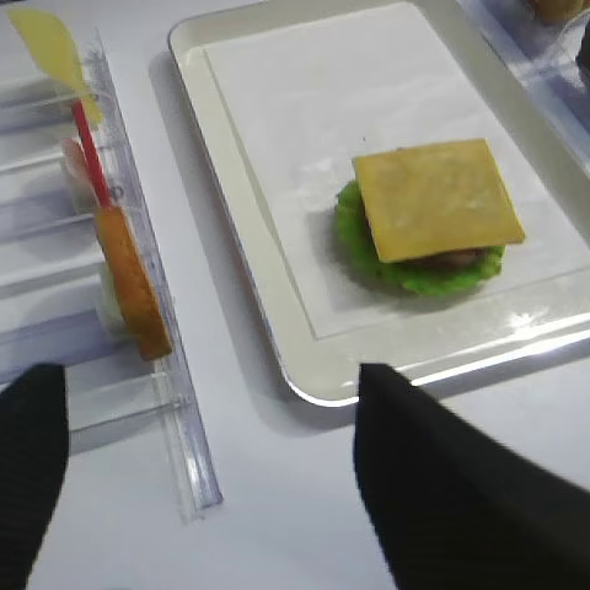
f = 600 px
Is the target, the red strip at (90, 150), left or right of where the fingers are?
Left.

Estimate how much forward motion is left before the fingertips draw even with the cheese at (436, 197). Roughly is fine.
About 11 inches.

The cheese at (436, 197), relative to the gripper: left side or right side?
Right.

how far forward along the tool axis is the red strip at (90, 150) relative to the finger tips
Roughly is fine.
About 12 inches.

